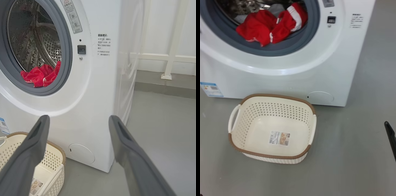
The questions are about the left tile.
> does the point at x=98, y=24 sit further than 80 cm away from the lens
No.
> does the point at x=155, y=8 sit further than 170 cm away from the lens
No.
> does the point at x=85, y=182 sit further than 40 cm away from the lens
Yes.
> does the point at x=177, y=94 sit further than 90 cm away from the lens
Yes.
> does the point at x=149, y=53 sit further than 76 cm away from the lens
Yes.
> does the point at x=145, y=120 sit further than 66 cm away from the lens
Yes.
